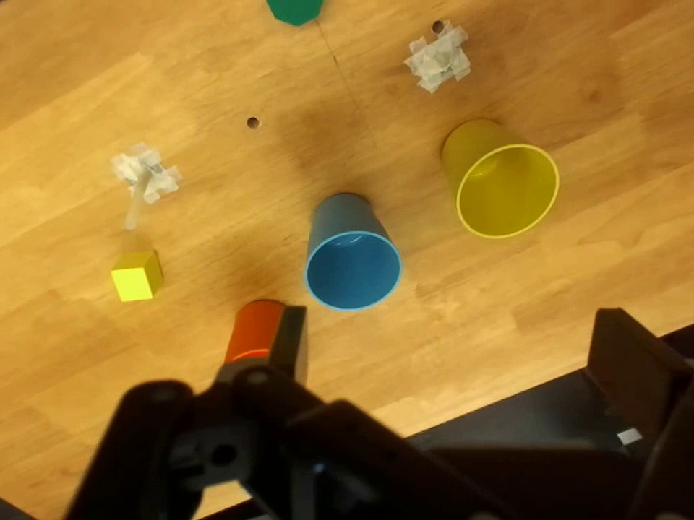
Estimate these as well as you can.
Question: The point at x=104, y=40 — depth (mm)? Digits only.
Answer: 379

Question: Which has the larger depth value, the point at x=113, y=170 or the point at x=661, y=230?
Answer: point at x=661, y=230

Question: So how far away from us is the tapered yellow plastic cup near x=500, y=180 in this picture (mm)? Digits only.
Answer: 450

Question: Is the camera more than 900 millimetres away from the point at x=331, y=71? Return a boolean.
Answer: false

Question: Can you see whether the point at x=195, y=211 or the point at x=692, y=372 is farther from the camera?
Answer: point at x=195, y=211

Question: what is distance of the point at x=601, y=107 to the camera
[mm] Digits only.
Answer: 452

